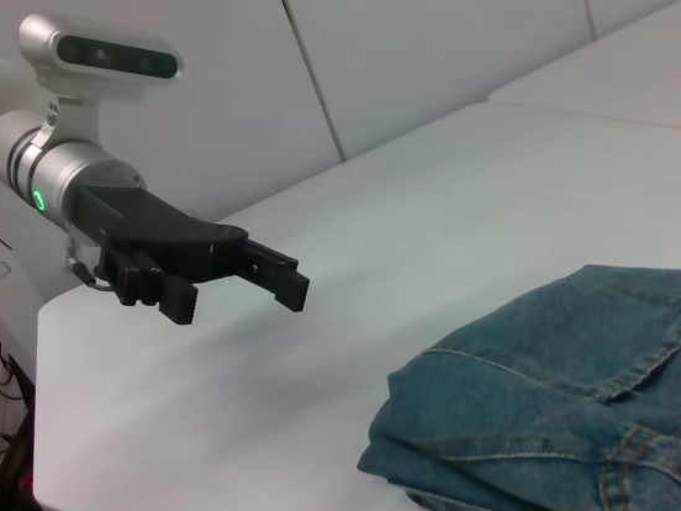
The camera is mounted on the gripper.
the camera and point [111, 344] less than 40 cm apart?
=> No
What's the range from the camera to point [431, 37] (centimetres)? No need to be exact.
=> 90
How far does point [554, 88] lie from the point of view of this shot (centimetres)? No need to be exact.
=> 89
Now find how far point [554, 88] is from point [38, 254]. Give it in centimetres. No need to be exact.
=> 63
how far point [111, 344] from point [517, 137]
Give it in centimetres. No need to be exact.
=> 46
